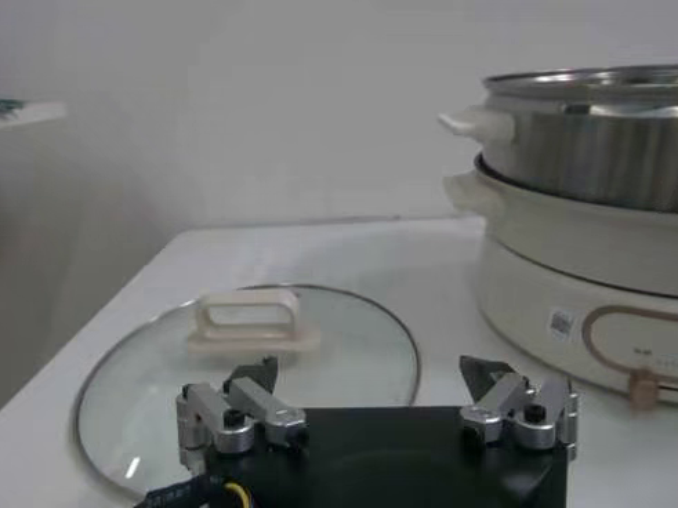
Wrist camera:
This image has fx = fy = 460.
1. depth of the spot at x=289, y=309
14.6 in.
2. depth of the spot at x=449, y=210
28.1 in.
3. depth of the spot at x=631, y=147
10.4 in.
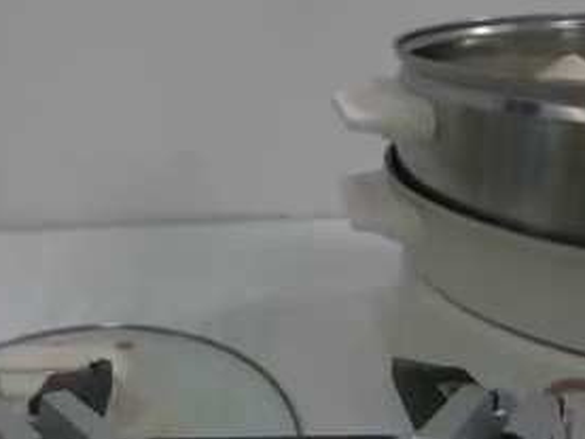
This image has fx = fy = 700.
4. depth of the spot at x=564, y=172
12.5 in.
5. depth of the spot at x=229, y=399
18.0 in.
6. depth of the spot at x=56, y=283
24.1 in.
